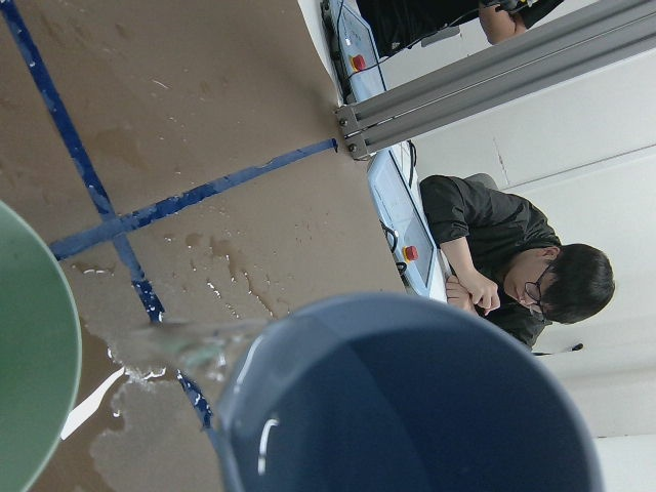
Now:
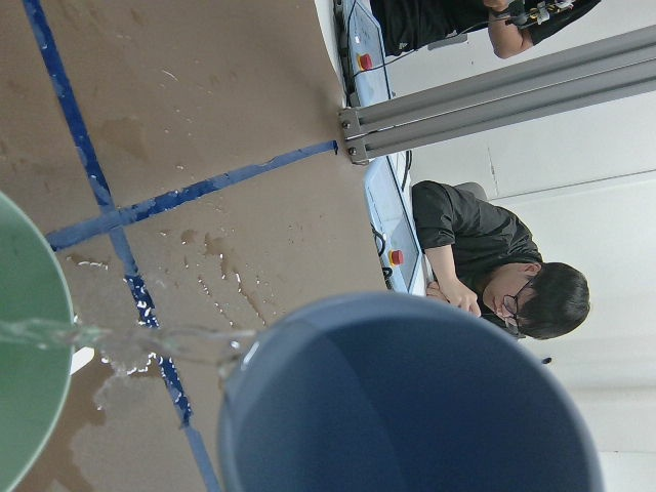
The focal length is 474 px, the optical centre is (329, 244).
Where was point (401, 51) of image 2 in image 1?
[394, 51]
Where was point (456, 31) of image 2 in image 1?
[447, 24]
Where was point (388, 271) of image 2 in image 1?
[403, 265]
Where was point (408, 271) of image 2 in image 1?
[424, 266]
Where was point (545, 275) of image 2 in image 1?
[565, 257]
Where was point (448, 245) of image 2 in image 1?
[462, 237]
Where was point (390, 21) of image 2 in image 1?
[380, 22]
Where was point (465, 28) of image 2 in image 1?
[455, 18]
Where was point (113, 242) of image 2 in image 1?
[117, 249]
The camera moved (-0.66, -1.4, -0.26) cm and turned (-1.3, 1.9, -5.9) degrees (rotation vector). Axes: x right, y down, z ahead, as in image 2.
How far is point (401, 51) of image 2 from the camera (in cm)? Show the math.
Match in image 1: (394, 51)
Lens distortion: small
Without the rotation = (394, 51) rotated by (1.3, -1.9, 5.9) degrees = (399, 46)
Parallax in y = 46 - 51 = -5 px, too small to triangulate
Estimated depth ~ 149.8 cm
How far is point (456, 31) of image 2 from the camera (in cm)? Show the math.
Match in image 1: (447, 24)
Lens distortion: small
Without the rotation = (447, 24) rotated by (1.3, -1.9, 5.9) degrees = (454, 25)
Parallax in y = 25 - 31 = -6 px, too small to triangulate
Estimated depth ~ 145.5 cm
